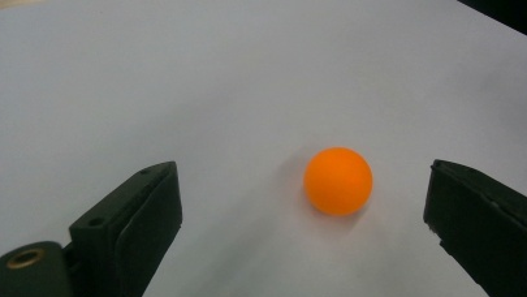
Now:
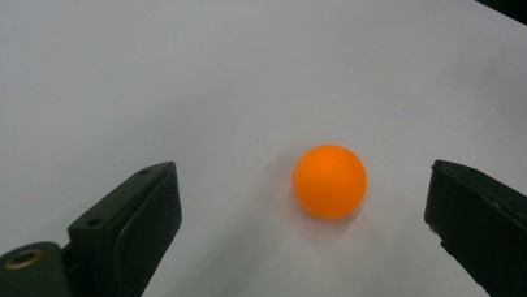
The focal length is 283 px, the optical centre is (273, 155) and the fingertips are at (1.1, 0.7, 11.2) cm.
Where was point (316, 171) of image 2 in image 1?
[325, 171]
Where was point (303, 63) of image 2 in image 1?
[310, 70]
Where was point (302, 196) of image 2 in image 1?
[312, 195]
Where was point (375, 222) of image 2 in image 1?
[380, 219]
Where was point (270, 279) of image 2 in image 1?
[278, 273]
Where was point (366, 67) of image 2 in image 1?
[371, 74]
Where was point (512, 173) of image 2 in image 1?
[510, 174]
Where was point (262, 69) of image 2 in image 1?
[269, 76]
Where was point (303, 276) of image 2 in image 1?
[311, 270]
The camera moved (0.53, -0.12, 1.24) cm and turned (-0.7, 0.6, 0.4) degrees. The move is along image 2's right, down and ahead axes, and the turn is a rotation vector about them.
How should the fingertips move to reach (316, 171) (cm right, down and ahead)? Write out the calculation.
Same point in image 1: (325, 171)
Lens distortion: small
Without the rotation = (325, 171) rotated by (0.7, -0.6, -0.4) degrees = (322, 167)
Parallax in x = 322 − 316 = 6 px, too small to triangulate
Depth by eye ≈ 14.0 cm
Right of the camera = (x − centre x) × depth ÷ focal length = (316 − 273) × 14.0 ÷ 283 = 2.1 cm
Down from the camera = (y − centre y) × depth ÷ focal length = (171 − 155) × 14.0 ÷ 283 = 0.8 cm
Offset = (right, down, depth) − fingertips = (2.1, 0.8, 14.0) − (1.1, 0.7, 11.2) = (1.0, 0.1, 2.8) cm
Would closing now pinch that exact spot? no
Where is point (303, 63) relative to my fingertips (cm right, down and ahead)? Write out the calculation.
Same point in image 1: (310, 70)
Lens distortion: small
Without the rotation = (310, 70) rotated by (0.7, -0.6, -0.4) degrees = (307, 66)
Parallax in x = 307 − 303 = 4 px, too small to triangulate
Depth by eye ≈ 23.6 cm
Right of the camera = (x − centre x) × depth ÷ focal length = (303 − 273) × 23.6 ÷ 283 = 2.5 cm
Down from the camera = (y − centre y) × depth ÷ focal length = (63 − 155) × 23.6 ÷ 283 = -7.7 cm
Offset = (right, down, depth) − fingertips = (2.5, -7.7, 23.6) − (1.1, 0.7, 11.2) = (1.4, -8.4, 12.4) cm
Would closing now pinch that exact spot? no
